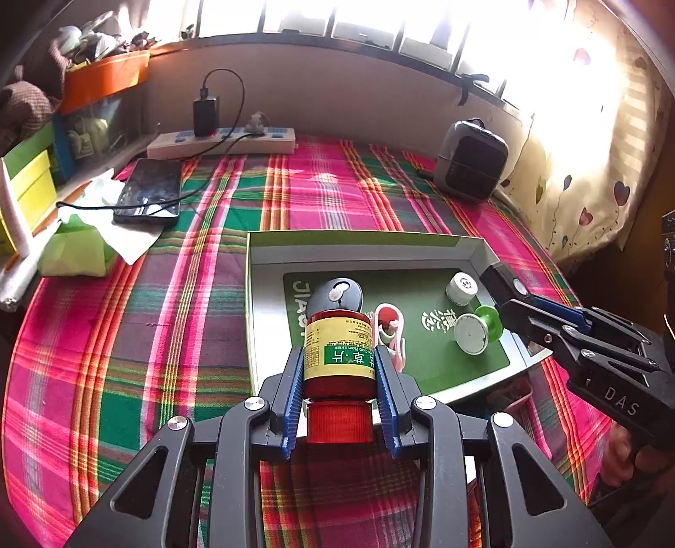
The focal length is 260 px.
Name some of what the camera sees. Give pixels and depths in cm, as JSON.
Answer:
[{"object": "white-green spool", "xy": [475, 333], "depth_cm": 17.8}, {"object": "red pill bottle", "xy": [338, 358], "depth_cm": 9.9}, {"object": "shallow green-lined box", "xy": [270, 253], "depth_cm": 20.1}, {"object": "phone", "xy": [150, 190], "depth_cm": 22.2}, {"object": "dark round disc", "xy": [336, 295], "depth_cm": 17.6}, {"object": "power strip", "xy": [222, 143], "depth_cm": 32.8}]

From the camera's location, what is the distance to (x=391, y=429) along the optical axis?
0.235ft

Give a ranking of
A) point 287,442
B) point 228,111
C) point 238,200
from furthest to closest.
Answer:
point 228,111
point 238,200
point 287,442

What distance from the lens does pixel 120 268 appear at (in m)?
0.18

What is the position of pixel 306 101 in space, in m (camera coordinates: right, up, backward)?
(-0.061, 0.370, -0.420)

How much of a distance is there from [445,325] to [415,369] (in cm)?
5.4

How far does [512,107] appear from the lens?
420mm

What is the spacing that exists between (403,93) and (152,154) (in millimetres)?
488

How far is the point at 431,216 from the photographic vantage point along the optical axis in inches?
12.87

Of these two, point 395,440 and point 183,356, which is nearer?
point 395,440

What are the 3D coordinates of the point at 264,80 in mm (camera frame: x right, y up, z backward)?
(-141, 405, -376)

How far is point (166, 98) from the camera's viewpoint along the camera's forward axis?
1.147 ft

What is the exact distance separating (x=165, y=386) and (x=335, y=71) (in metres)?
0.56

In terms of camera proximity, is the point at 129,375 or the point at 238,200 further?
the point at 238,200

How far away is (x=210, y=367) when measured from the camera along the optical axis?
0.15 meters

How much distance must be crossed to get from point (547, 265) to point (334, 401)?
44.3 centimetres

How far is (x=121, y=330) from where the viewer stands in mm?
143

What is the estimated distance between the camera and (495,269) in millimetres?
145
